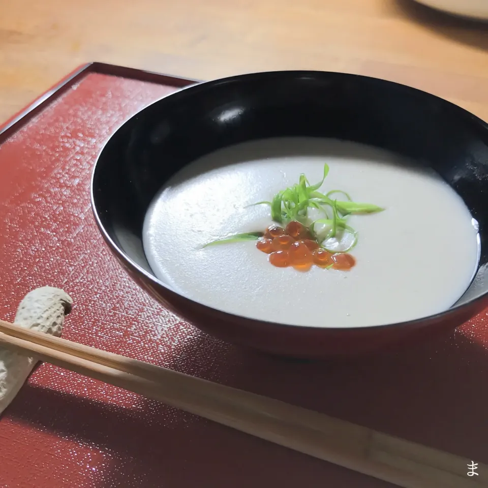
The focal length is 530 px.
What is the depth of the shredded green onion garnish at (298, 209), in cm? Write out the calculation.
Edge pixels: (204, 247), (383, 209)
Physical span: about 6.3 cm
Apparent span = sqrt((383 - 204)^2 + (247 - 209)^2) = 183 px
Depth = focal length * physical span / apparent span = 530 * 6.3 / 183 = 18.2 cm
